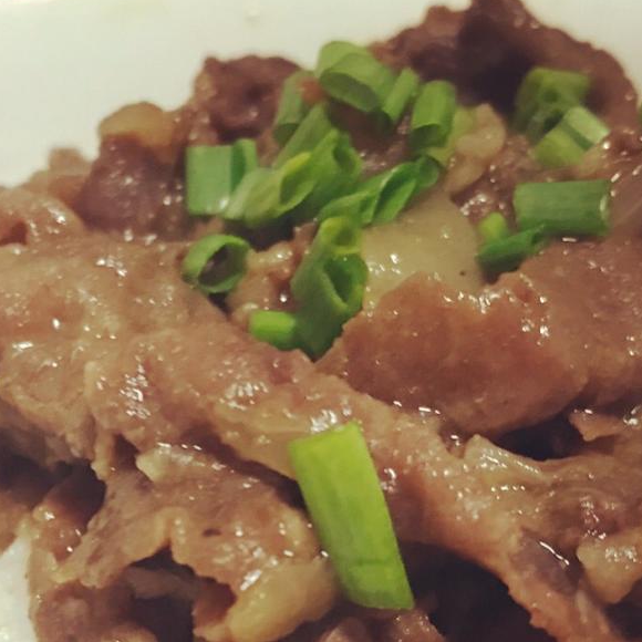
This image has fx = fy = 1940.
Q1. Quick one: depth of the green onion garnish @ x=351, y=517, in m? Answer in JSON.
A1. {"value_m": 0.189}

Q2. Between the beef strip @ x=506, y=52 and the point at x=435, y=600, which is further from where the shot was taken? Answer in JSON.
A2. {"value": "beef strip @ x=506, y=52"}

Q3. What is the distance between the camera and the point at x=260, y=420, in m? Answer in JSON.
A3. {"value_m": 0.195}

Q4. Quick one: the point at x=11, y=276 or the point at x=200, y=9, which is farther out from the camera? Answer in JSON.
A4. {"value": "point at x=200, y=9"}

